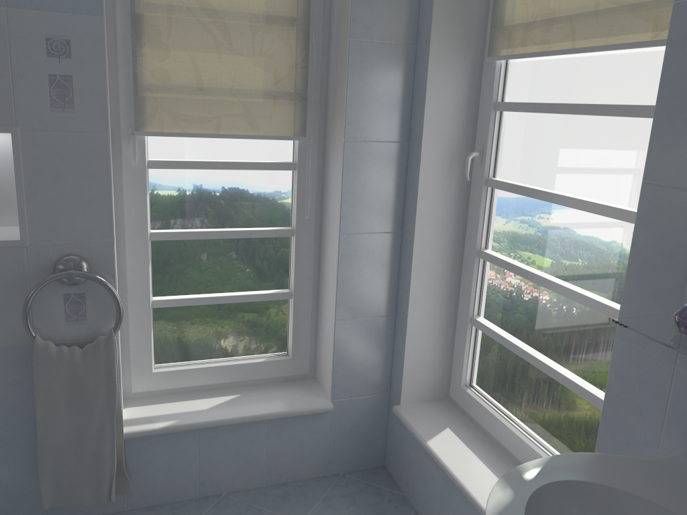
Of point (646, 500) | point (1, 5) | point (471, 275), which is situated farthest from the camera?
point (471, 275)

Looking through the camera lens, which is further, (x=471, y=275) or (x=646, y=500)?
(x=471, y=275)

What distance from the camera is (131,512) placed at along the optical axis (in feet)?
6.99

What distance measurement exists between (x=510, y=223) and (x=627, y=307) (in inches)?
29.3

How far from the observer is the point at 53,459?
194 centimetres

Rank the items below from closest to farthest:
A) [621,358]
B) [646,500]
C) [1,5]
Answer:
[646,500]
[621,358]
[1,5]

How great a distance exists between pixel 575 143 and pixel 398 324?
3.19 feet

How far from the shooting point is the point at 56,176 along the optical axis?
1789 millimetres

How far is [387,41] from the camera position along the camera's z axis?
2.03 meters

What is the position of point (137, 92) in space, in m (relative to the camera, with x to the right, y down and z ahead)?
(-0.68, -0.55, 1.97)

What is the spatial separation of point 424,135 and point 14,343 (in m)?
1.50

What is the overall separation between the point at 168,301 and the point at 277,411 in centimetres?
58

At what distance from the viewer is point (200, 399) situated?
7.45 ft

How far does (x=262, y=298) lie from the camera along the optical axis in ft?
7.64

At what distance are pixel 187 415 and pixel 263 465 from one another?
37 cm

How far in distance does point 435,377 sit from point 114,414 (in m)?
1.18

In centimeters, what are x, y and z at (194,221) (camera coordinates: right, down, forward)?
(-54, -13, 217)

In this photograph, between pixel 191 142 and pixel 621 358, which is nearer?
pixel 621 358

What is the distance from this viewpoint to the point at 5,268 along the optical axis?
1.81m

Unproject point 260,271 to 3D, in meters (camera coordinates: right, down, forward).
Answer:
(-0.32, 0.05, 2.30)

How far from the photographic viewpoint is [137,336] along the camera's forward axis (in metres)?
2.18

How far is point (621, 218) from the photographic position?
1.51 m

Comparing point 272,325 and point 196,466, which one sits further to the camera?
point 272,325
